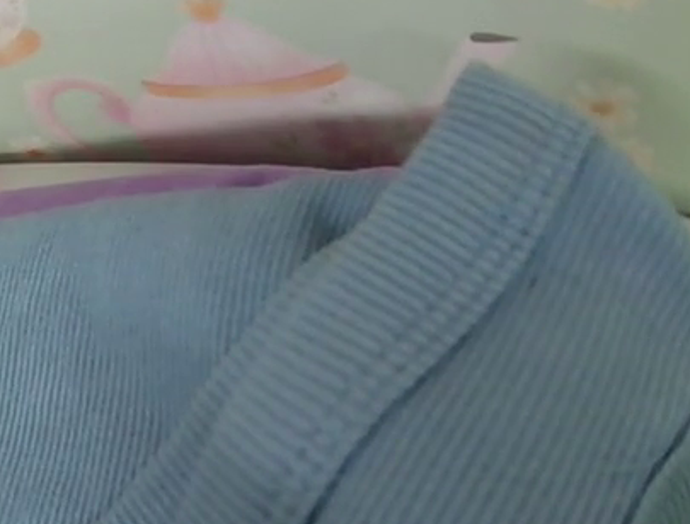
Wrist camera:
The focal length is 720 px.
Operator: Say whether point (399, 511) is located less than 10 cm from the camera that shot this. Answer in JSON.
Robot: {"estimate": true}
Operator: Say whether point (382, 317) is located less than 15 cm from the camera that shot this. Answer in JSON.
Robot: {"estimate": true}
Operator: Say whether point (493, 278) is located less than 4 cm from the camera that shot this. Answer in JSON.
Robot: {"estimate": false}
Operator: Say whether point (181, 279) is located less than 6.8 cm from the camera that shot this. Answer in JSON.
Robot: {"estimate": false}
Operator: Say whether point (345, 317) is located less than 5.2 cm from the camera that shot this. Answer in JSON.
Robot: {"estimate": false}
Operator: Say whether point (154, 288) is located less than 6 cm from the camera that shot this. Answer in JSON.
Robot: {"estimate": false}
Operator: What's the camera's distance to point (345, 429)? In centimetres, please. Answer in JSON.
Robot: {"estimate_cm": 8.7}
Operator: Distance between point (399, 511) and point (345, 429) please
In centimetres, please. Answer in JSON.
Robot: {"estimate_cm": 1.3}
